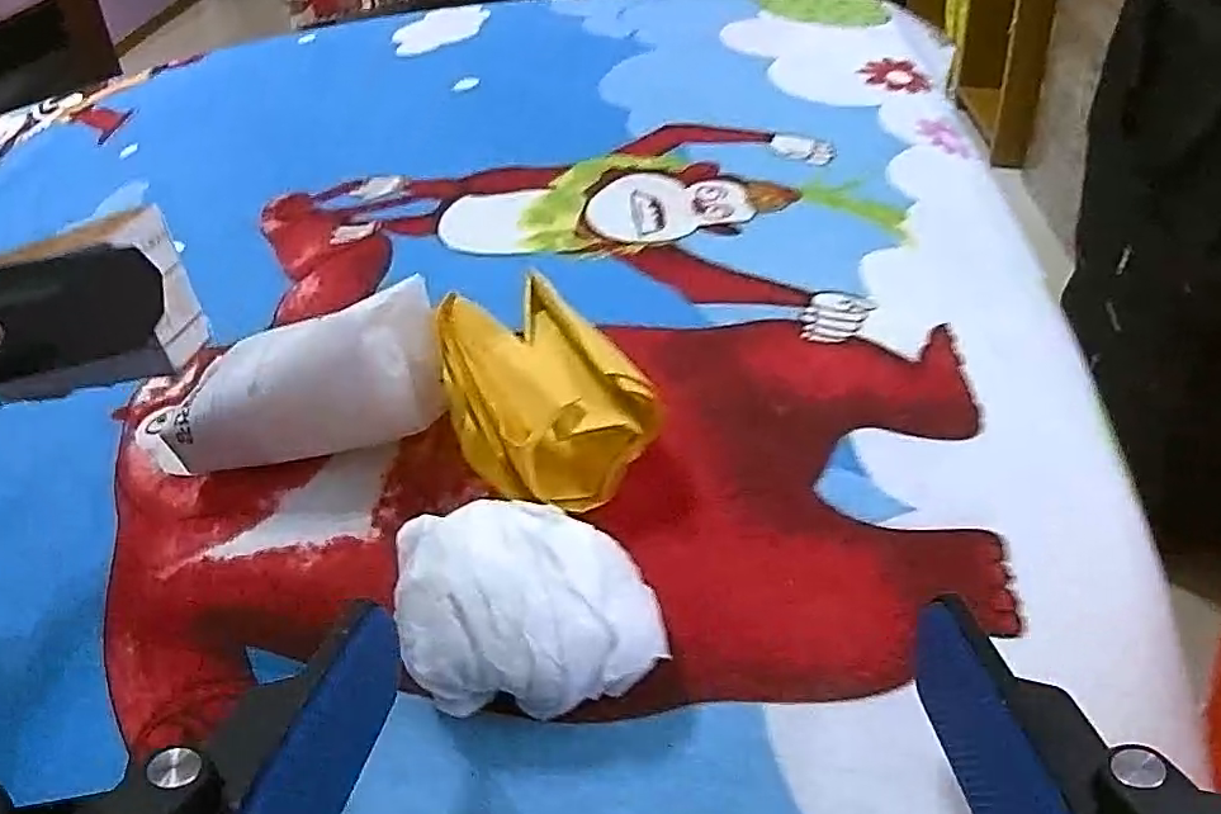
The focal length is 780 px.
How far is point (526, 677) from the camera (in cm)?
12.5
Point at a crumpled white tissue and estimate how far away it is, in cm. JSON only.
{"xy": [528, 613], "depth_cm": 12.6}
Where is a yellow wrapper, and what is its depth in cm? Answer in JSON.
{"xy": [547, 410], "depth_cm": 15.5}
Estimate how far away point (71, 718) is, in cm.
13.1
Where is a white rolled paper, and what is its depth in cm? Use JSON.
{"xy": [312, 397], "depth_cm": 16.5}
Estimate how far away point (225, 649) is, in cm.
14.6
